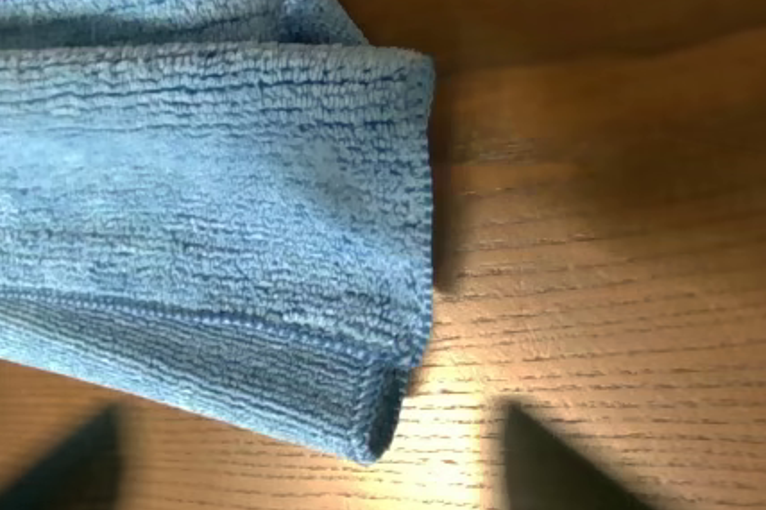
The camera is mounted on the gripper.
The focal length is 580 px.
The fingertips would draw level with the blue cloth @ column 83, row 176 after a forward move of 8.1 centimeters.
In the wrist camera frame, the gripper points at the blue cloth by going up.
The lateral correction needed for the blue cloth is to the left.
